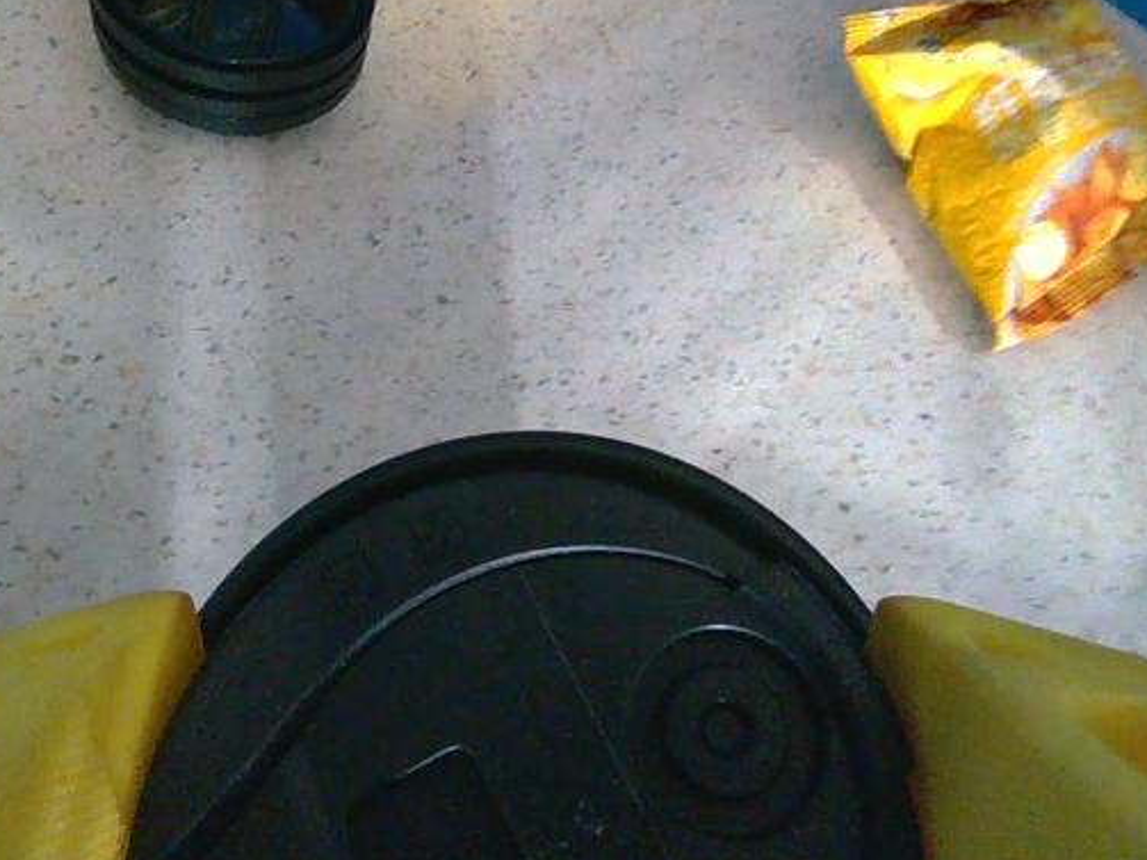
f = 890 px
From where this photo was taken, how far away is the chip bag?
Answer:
The z-distance from the camera to the chip bag is 315 millimetres.
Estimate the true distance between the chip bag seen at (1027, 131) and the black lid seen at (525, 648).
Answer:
The chip bag seen at (1027, 131) and the black lid seen at (525, 648) sit about 310 millimetres from each other.
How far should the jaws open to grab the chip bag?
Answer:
The true width of the chip bag is 97 millimetres.
